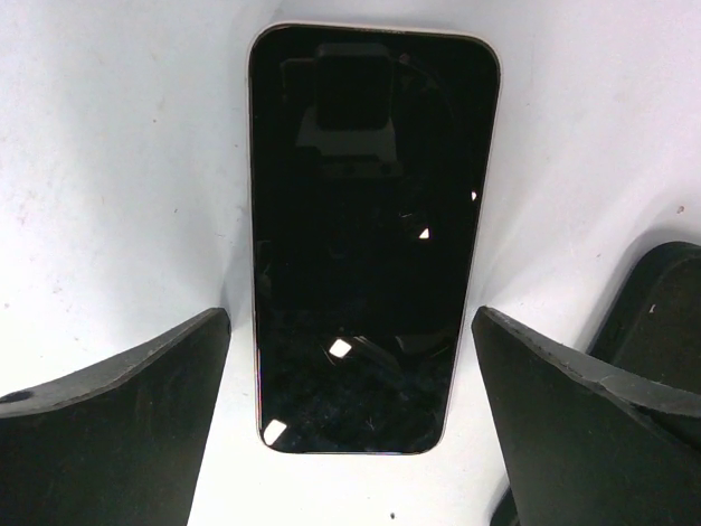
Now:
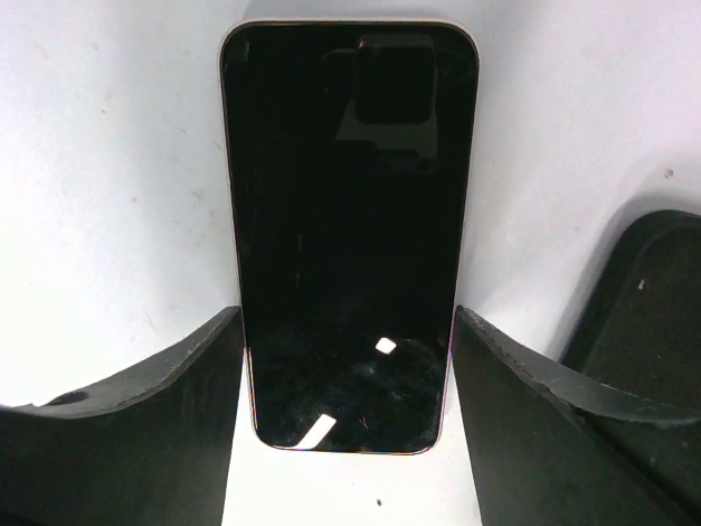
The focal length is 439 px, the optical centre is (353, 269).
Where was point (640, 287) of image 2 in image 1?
[651, 310]
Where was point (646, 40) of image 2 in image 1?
[669, 90]
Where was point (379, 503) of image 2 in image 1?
[392, 515]
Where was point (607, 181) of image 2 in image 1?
[627, 214]
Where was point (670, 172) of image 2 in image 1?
[681, 209]
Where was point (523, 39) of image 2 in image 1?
[563, 82]
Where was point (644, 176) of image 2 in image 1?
[659, 210]
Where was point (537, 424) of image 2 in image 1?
on the gripper
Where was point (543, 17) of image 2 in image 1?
[582, 63]
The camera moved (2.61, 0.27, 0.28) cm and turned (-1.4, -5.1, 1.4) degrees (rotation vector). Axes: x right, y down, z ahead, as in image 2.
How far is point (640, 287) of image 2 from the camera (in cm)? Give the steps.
Same point in image 1: (651, 310)
Lens distortion: small
With the camera's turn undone = (651, 310) rotated by (1.4, 5.1, -1.4) degrees = (712, 293)
Disparity in x = 712 - 640 = 72 px
Pixels from centre = 712 - 353 = 359 px
Depth = (focal length * move right - pixels from centre * move ahead) / disparity = (439 * 2.61 - 359 * 0.28) / 72 = (1145.79 - 100.52) / 72 = 1045.27 / 72 = 14.5 cm
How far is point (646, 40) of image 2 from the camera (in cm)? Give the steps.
Same point in image 1: (669, 90)
Lens distortion: small
With the camera's turn undone = (669, 90) rotated by (1.4, 5.1, -1.4) degrees = (731, 55)
Disparity in x = 731 - 646 = 85 px
Pixels from centre = 731 - 353 = 378 px
Depth = (focal length * move right - pixels from centre * move ahead) / disparity = (439 * 2.61 - 378 * 0.28) / 85 = (1145.79 - 105.84) / 85 = 1039.95 / 85 = 12.2 cm
